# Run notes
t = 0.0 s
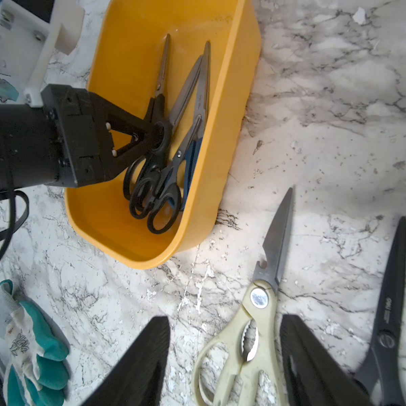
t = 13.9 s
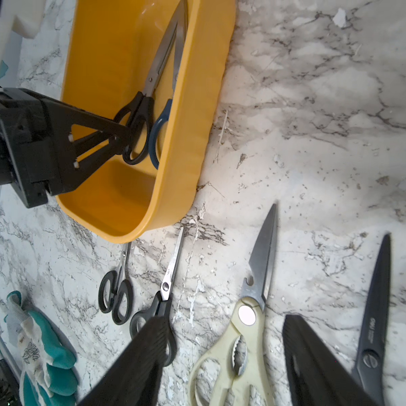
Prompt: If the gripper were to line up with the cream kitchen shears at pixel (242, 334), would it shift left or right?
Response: right

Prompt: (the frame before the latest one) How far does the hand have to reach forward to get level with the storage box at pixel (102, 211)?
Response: 0.141 m

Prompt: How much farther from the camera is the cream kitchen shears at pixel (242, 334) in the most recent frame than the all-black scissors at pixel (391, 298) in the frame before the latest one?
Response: 0.040 m

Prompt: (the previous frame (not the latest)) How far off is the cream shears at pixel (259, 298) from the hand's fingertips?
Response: 0.098 m

